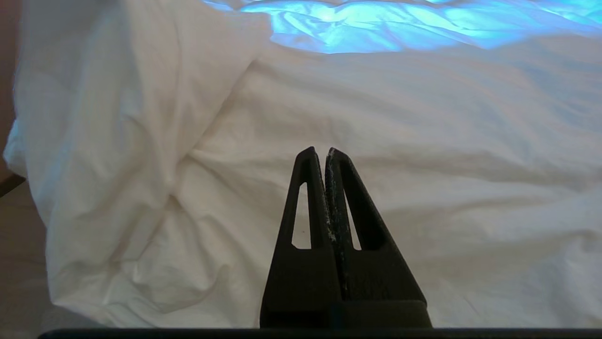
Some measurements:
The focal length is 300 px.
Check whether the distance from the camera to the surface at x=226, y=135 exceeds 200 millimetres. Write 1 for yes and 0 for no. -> 1
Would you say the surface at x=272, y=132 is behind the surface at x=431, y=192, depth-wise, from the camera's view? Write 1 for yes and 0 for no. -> 1
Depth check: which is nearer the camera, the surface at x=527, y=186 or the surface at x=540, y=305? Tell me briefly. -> Going with the surface at x=540, y=305.
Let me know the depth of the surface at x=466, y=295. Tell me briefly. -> 271 millimetres from the camera.
